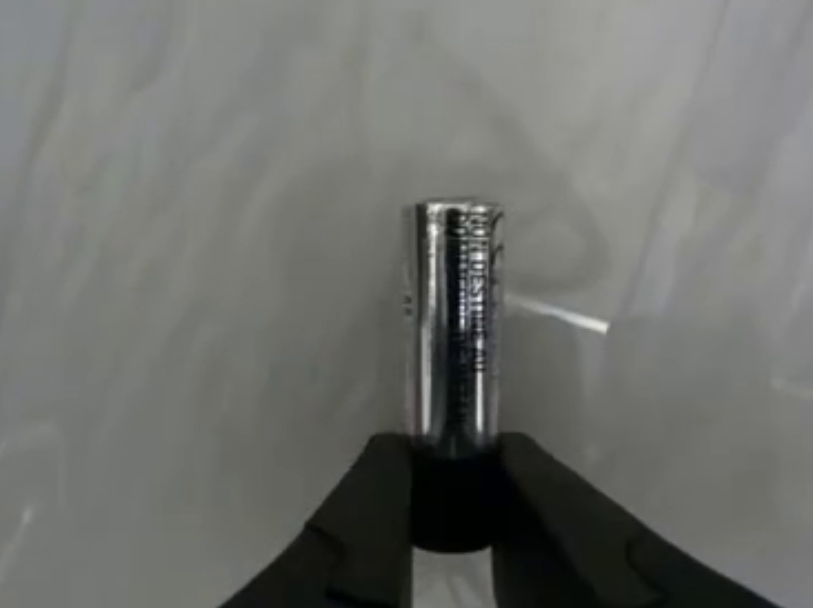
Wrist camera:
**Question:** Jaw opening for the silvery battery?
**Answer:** 1.1 centimetres

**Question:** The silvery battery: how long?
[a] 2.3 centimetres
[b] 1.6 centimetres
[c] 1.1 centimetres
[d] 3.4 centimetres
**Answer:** [d] 3.4 centimetres

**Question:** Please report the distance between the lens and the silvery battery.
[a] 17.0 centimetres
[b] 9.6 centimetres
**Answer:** [b] 9.6 centimetres

